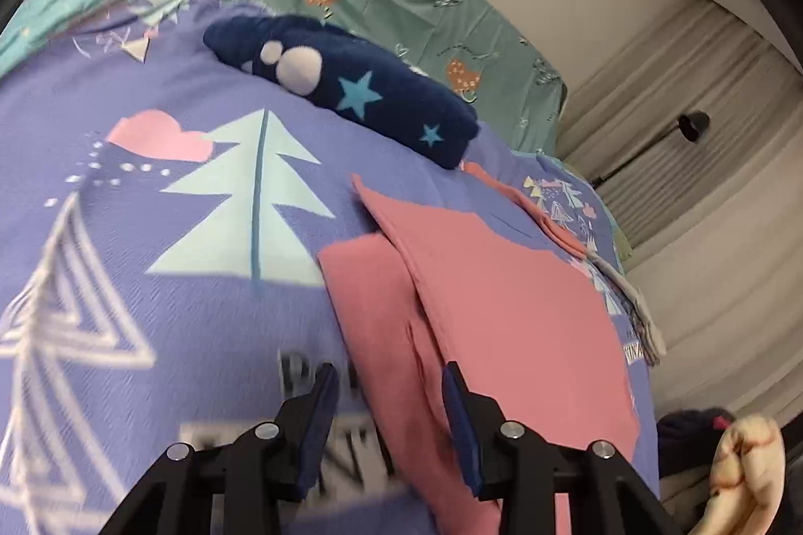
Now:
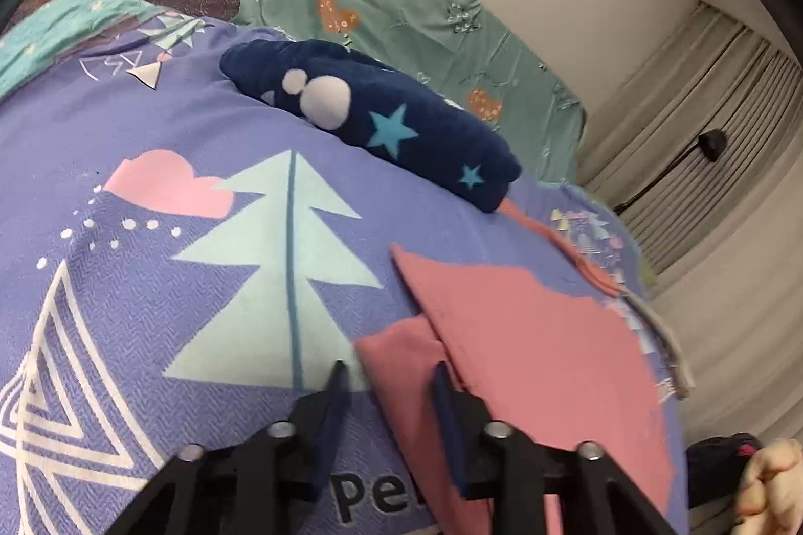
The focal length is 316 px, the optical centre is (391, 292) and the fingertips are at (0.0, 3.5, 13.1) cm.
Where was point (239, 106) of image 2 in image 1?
[219, 74]
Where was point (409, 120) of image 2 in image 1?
[374, 85]
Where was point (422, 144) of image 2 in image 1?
[386, 106]
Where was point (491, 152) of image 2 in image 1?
[450, 112]
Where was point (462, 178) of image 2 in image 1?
[423, 137]
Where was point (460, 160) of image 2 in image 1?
[420, 120]
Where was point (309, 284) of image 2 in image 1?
[272, 207]
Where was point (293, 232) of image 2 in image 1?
[261, 171]
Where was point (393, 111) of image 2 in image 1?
[360, 77]
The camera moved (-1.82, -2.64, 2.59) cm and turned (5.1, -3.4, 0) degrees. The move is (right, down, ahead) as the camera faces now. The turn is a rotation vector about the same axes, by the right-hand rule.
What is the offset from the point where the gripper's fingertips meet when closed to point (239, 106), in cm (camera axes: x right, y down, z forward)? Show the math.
Match in image 1: (219, 74)
Lens distortion: too large to triangulate
Estimated depth ≈ 21.0 cm
Right of the camera ≈ -12.9 cm
Down from the camera ≈ -15.8 cm
From the fingertips = (right, down, depth) - fingertips = (-12.9, -15.8, 21.0) - (0.0, 3.5, 13.1) = (-12.9, -19.3, 7.9) cm
Between the fingers? no
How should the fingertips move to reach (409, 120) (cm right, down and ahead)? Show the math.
Match in image 1: (374, 85)
Lens distortion: too large to triangulate
Estimated depth ≈ 28.5 cm
Right of the camera ≈ 1.8 cm
Down from the camera ≈ -17.4 cm
From the fingertips = (right, down, depth) - fingertips = (1.8, -17.4, 28.5) - (0.0, 3.5, 13.1) = (1.8, -20.9, 15.4) cm
Between the fingers? no
